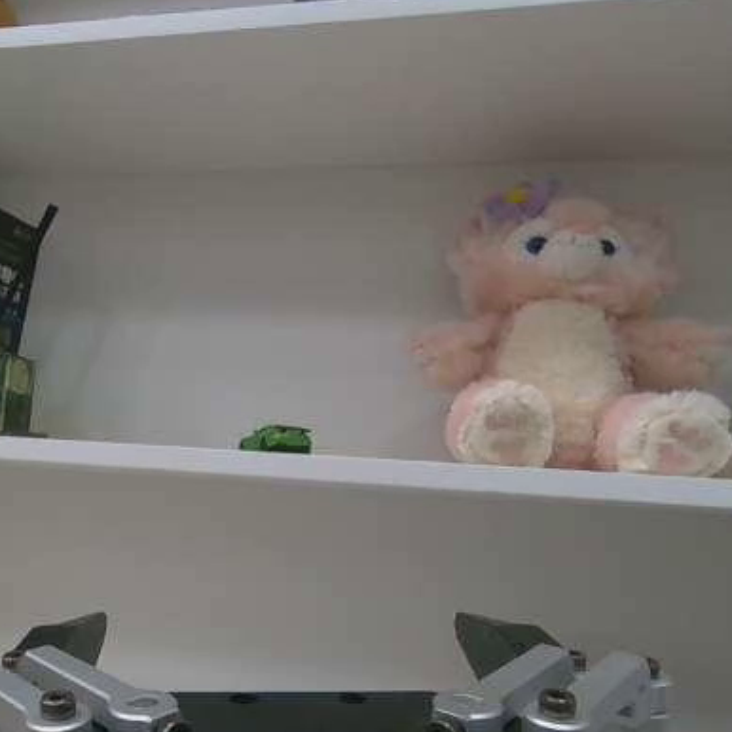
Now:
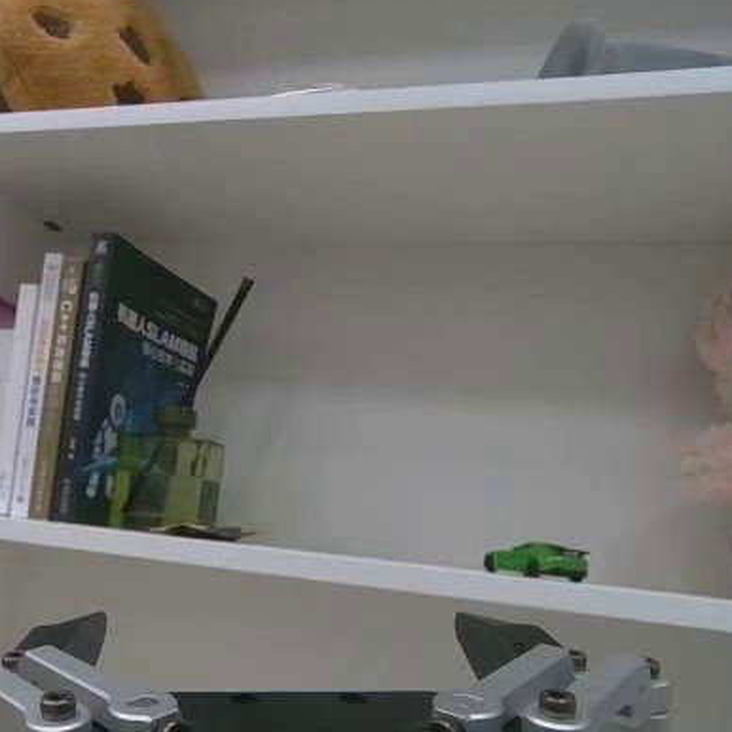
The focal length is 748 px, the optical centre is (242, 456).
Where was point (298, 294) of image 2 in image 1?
[116, 222]
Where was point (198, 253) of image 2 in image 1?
[25, 185]
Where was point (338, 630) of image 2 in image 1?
[154, 530]
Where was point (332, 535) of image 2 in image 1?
[148, 444]
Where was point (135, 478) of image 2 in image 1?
out of view
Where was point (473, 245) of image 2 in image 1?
[270, 171]
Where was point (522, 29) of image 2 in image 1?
out of view
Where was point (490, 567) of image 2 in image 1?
[243, 447]
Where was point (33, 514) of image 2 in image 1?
out of view
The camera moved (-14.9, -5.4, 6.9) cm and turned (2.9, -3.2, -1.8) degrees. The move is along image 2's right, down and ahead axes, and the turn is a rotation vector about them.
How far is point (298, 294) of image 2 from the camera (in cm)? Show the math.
Match in image 1: (116, 222)
Lens distortion: small
Corrected for the turn = (116, 222) rotated by (-2.9, 3.2, 1.8) degrees = (167, 261)
Shift in x = 167 - 298 = -131 px
Pixels from centre = 167 - 242 = -75 px
Depth = (focal length * move right - pixels from centre * move ahead) / shift = (748 * (-14.9) - (-75) * 6.9) / (-131) = (-11145.2 - (-517.5)) / (-131) = -10627.7 / (-131) = 81.1 cm
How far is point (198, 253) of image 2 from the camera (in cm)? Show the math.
Match in image 1: (25, 185)
Lens distortion: small
Corrected for the turn = (25, 185) rotated by (-2.9, 3.2, 1.8) degrees = (81, 225)
Shift in x = 81 - 198 = -117 px
Pixels from centre = 81 - 242 = -161 px
Depth = (focal length * move right - pixels from centre * move ahead) / shift = (748 * (-14.9) - (-161) * 6.9) / (-117) = (-11145.2 - (-1110.9)) / (-117) = -10034.3 / (-117) = 85.8 cm
